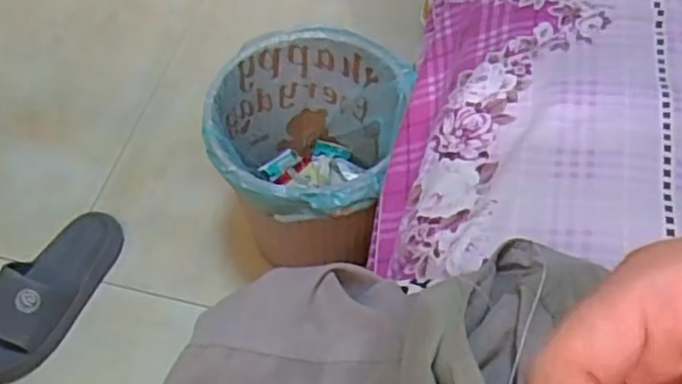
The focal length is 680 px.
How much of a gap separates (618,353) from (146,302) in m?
0.88

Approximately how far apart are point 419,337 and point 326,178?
64.3 cm

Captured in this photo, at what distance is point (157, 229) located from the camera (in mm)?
1036

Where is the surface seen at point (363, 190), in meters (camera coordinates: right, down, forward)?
(0.024, -0.002, 0.753)

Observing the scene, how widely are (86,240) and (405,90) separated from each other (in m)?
0.51

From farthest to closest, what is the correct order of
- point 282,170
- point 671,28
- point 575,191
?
point 282,170
point 671,28
point 575,191

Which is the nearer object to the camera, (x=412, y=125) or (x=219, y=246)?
(x=412, y=125)

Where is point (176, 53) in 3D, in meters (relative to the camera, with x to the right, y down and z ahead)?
(-0.305, -0.258, 1.265)

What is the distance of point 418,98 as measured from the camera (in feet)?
2.37

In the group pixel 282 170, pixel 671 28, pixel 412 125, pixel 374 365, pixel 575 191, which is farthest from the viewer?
pixel 282 170

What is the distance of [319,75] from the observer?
0.93 meters

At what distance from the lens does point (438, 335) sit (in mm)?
355

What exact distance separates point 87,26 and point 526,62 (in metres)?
0.91

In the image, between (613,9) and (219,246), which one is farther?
(219,246)

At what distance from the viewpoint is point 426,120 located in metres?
0.70

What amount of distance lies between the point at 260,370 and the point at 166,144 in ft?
2.69

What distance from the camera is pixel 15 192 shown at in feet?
3.42

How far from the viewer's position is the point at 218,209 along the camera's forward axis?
3.422 ft

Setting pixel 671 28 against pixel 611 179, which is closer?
pixel 611 179

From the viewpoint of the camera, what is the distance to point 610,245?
50.8cm

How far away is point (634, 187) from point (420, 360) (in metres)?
0.28

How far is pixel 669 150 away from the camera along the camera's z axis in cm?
55.5

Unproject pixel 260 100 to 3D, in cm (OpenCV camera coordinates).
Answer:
(-11.1, -12.5, 93.1)
